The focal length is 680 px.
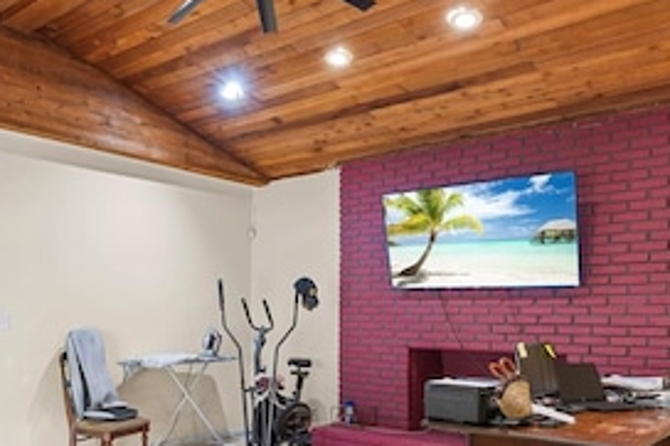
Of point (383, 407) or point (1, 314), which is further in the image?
point (383, 407)

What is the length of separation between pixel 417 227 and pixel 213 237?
1.93m

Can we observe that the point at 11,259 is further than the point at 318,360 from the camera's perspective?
No

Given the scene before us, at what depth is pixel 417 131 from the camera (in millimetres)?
6074

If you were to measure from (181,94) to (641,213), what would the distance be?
358 cm

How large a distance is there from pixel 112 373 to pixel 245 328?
70.2 inches

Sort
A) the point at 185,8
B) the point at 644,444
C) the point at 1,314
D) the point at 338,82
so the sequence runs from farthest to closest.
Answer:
the point at 338,82 → the point at 1,314 → the point at 185,8 → the point at 644,444

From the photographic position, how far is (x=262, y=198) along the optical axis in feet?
23.8

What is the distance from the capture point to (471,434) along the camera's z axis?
321 cm

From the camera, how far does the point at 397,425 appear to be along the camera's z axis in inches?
241

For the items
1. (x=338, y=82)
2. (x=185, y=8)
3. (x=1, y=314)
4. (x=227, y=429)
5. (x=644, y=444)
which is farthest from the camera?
(x=227, y=429)

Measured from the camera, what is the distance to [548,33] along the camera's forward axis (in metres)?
4.80

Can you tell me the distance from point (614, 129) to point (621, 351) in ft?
5.23

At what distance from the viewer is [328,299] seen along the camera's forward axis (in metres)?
6.74

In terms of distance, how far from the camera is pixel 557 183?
562 cm

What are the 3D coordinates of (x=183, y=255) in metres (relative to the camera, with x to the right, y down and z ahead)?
(-1.43, 0.30, 6.28)

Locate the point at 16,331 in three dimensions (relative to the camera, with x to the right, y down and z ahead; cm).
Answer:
(-234, 77, 461)

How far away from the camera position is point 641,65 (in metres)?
5.06

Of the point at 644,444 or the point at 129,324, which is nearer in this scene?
the point at 644,444

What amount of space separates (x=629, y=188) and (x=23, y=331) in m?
4.51

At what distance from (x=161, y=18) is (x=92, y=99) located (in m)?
1.10

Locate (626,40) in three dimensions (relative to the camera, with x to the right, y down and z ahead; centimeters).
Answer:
(167, -104, 483)

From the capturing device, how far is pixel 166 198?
613cm
